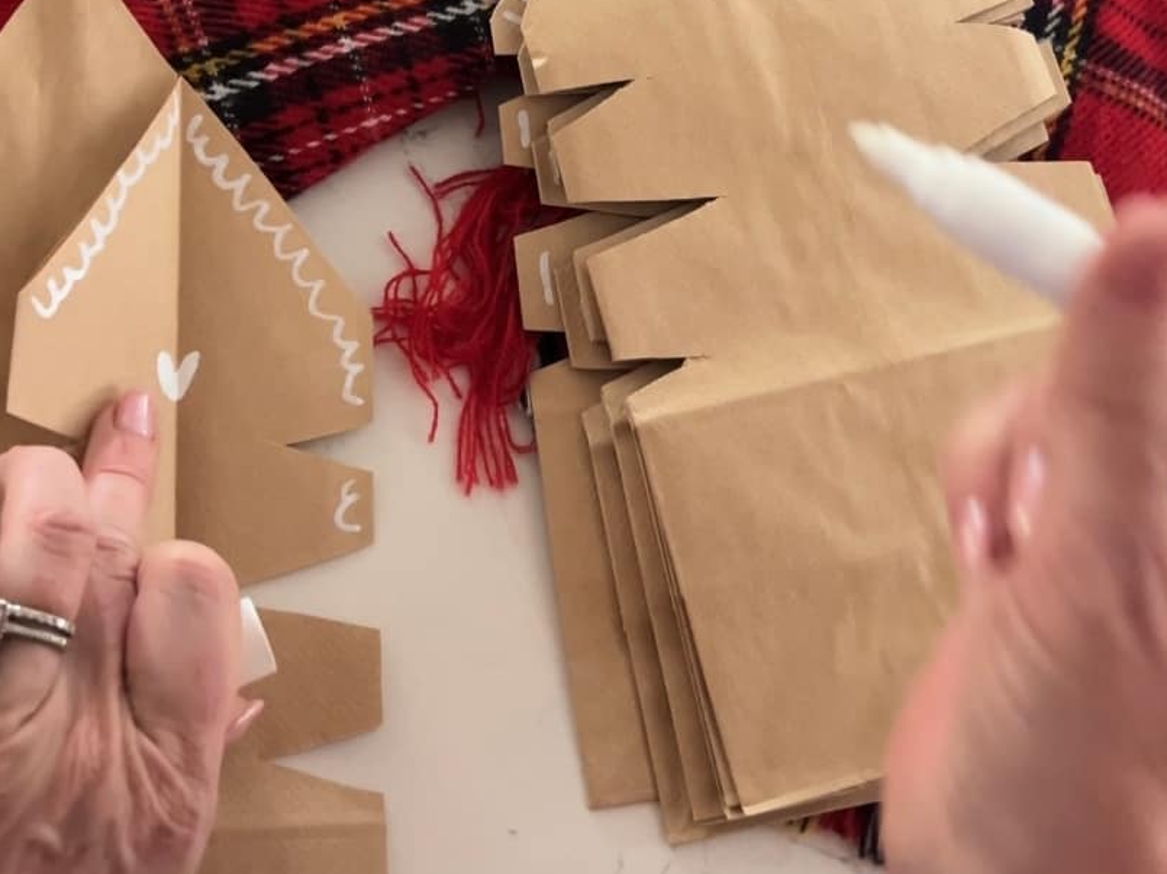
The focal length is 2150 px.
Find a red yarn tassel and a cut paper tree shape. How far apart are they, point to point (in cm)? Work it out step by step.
Red yarn tassel: pixel (470, 315), depth ~ 47.1 cm
Cut paper tree shape: pixel (758, 258), depth ~ 46.5 cm
Difference across the image ~ 6.4 cm
Depth difference = 47.1 - 46.5 = 0.6 cm
Distance = sqrt(difference across the image**2 + depth difference**2) = sqrt(6.4**2 + 0.6**2) = 6.4 cm
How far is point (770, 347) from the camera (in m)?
0.46
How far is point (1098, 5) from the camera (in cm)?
51.9
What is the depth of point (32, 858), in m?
0.40
